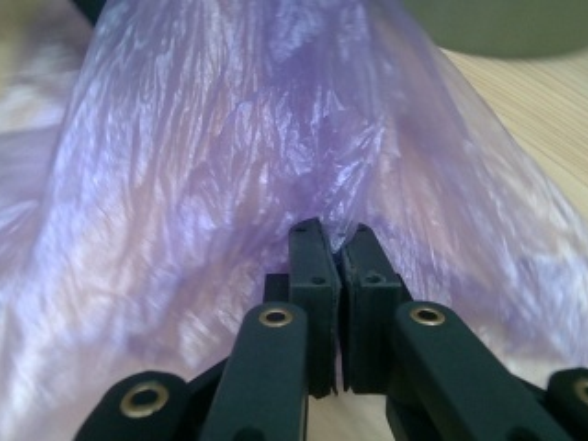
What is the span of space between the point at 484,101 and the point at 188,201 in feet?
0.395

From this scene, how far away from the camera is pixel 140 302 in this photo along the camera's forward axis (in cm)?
9.0

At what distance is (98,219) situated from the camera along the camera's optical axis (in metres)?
0.101

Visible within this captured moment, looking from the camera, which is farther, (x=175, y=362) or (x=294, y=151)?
(x=294, y=151)

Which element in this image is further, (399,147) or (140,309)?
(399,147)

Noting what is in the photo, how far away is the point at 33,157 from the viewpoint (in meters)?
0.119

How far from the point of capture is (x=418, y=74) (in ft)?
0.506

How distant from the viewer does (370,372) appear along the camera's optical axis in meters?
0.077

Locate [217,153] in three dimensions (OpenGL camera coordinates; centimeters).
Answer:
(-2.3, 2.0, -12.1)

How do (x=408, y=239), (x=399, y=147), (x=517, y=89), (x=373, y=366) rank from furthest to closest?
(x=517, y=89), (x=399, y=147), (x=408, y=239), (x=373, y=366)

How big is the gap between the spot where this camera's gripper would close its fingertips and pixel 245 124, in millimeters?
48

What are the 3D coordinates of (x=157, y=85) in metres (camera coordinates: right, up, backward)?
(-0.050, 0.049, -0.144)

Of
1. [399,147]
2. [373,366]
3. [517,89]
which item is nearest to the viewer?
[373,366]

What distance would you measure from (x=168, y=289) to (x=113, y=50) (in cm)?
11.5

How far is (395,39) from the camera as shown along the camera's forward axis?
0.166 metres

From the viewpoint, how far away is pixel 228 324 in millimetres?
89

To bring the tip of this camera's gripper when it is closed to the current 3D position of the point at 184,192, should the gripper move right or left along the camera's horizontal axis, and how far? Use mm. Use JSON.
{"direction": "left", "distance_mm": 39}

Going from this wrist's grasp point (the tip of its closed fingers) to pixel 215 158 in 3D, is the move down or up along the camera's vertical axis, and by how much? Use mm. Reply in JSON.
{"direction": "up", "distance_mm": 25}

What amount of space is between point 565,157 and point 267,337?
141 millimetres

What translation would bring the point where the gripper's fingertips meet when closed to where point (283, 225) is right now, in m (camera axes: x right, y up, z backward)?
(-0.011, 0.005, 0.009)

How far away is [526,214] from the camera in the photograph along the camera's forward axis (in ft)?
0.364

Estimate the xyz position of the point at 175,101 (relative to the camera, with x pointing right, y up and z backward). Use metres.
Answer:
(-0.041, 0.041, -0.138)

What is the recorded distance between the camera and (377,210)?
108 mm

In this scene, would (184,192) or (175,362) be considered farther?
(184,192)

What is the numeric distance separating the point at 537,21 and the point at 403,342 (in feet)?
0.575

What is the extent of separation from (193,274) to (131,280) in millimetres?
14

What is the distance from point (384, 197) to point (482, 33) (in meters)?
0.114
